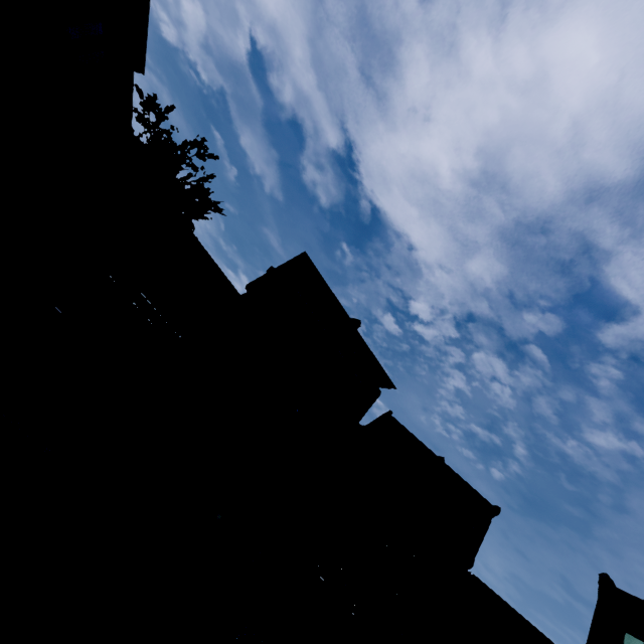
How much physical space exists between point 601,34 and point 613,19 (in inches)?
127

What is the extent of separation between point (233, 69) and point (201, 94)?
10.1 meters

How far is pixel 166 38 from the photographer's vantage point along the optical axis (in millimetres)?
73562

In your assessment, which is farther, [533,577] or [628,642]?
[533,577]

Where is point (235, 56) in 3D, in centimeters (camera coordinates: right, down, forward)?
(-2109, -6500, 7894)

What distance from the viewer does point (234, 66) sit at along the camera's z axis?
79.6 meters

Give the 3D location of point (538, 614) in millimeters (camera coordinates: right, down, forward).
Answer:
(51434, 69334, 76375)

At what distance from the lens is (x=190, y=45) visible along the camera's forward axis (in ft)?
248

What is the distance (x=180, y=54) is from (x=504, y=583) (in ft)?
489

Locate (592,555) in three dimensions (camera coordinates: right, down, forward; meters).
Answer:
(66.55, 57.63, 79.31)

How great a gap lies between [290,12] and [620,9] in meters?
78.6

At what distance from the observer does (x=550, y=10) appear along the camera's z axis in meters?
79.2

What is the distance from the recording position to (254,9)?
7669 centimetres

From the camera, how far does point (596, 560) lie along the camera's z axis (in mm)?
78750

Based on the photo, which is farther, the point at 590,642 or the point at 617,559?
the point at 617,559

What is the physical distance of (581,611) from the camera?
248 ft

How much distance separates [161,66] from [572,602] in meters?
159

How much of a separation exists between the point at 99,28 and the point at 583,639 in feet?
413

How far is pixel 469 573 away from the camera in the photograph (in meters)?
21.5

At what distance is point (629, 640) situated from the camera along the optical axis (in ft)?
63.3
